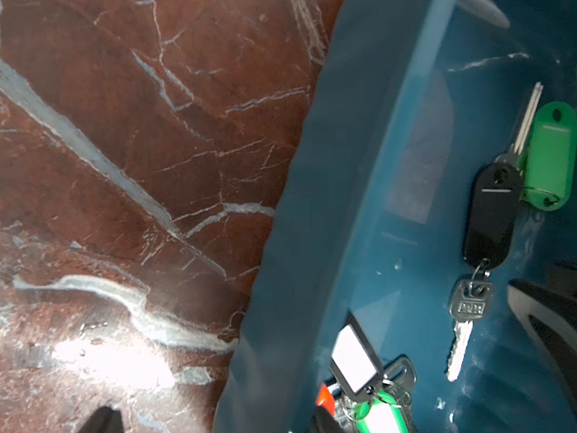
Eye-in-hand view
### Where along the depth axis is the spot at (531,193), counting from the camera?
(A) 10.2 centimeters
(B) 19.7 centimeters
(B)

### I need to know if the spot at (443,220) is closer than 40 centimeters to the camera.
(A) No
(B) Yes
(B)

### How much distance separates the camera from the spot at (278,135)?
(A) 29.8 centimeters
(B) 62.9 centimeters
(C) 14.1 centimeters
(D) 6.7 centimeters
(C)

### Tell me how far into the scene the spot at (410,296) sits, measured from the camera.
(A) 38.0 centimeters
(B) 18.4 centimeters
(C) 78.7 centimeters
(B)

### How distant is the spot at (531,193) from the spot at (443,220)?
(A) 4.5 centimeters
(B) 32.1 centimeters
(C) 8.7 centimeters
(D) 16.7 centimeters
(A)

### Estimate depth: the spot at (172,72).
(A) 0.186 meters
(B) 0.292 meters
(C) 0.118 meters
(C)

